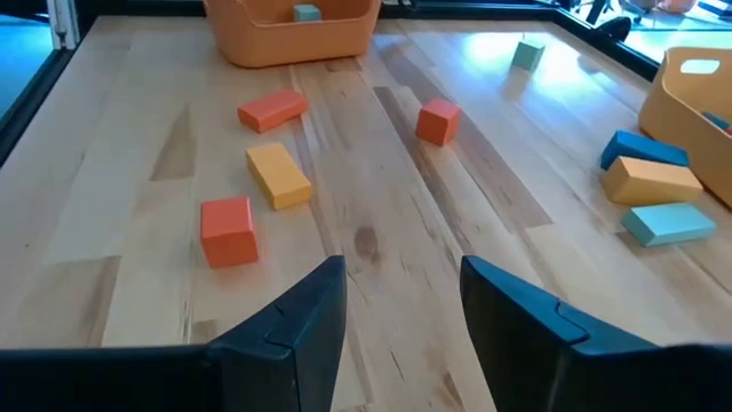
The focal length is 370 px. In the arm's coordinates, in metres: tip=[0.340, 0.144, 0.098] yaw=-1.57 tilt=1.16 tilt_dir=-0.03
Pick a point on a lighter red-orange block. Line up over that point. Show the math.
Lighter red-orange block: at (280, 107)
Where the gripper would land: (378, 402)
Error right in the picture ≈ -0.090 m
Error up in the picture ≈ 0.247 m
Picture right, in the arm's axes = (cos(yaw), sin(yaw)) = (cos(-1.57), sin(-1.57)) = (0.001, -1.000)
Picture up, in the arm's axes = (-sin(yaw), cos(yaw)) = (1.000, 0.001)
Move = error right × picture right + error up × picture up = -0.090 × (0.001, -1.000) + 0.247 × (1.000, 0.001) = (0.247, 0.090) m
New position = tip + move = (0.340, 0.144) + (0.247, 0.090) = (0.587, 0.234) m
Length of the move = √(0.247² + 0.090²) = 0.263 m
Lined up already (within 0.02 m)? 0.263 ≥ 0.02, so no
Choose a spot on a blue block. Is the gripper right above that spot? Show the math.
Blue block: at (661, 223)
Where the gripper would land: (378, 402)
Error right in the picture ≈ 0.219 m
Error up in the picture ≈ 0.129 m
Picture right, in the arm's axes = (cos(yaw), sin(yaw)) = (cos(-1.57), sin(-1.57)) = (0.001, -1.000)
Picture up, in the arm's axes = (-sin(yaw), cos(yaw)) = (1.000, 0.001)
Move = error right × picture right + error up × picture up = 0.219 × (0.001, -1.000) + 0.129 × (1.000, 0.001) = (0.129, -0.219) m
New position = tip + move = (0.340, 0.144) + (0.129, -0.219) = (0.469, -0.075) m
Length of the move = √(0.129² + (-0.219)²) = 0.254 m
Lined up (within 0.02 m)? 0.254 ≥ 0.02, so no
